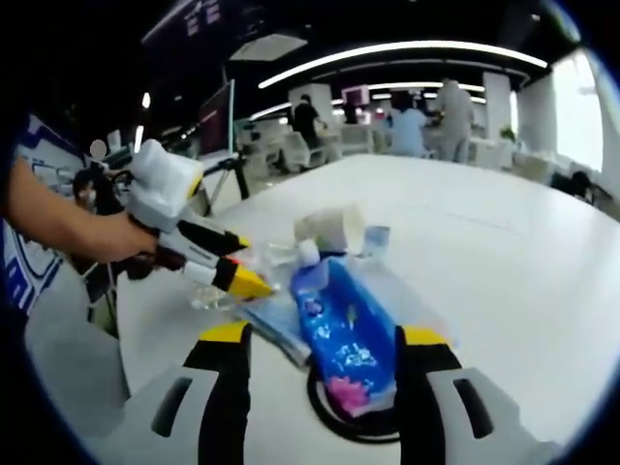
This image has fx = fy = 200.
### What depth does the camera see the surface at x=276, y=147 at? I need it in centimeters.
~382.2 cm.

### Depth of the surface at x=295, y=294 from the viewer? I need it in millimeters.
~218 mm.

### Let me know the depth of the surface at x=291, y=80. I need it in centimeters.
~422.8 cm.

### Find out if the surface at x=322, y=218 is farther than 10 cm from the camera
Yep.

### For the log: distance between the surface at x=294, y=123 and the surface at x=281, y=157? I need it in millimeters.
~968 mm.

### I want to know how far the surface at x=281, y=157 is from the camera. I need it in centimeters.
~379.9 cm.

